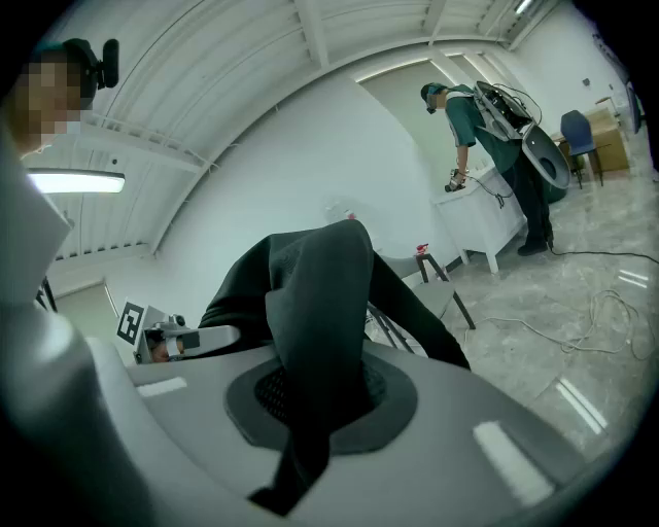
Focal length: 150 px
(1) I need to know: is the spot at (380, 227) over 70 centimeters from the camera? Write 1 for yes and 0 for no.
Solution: 1
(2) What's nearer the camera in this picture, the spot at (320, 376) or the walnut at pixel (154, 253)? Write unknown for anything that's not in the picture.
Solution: unknown
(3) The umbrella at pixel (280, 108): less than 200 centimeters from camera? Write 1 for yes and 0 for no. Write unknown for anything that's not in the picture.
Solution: unknown
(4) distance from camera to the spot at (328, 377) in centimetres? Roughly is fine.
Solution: 8 centimeters
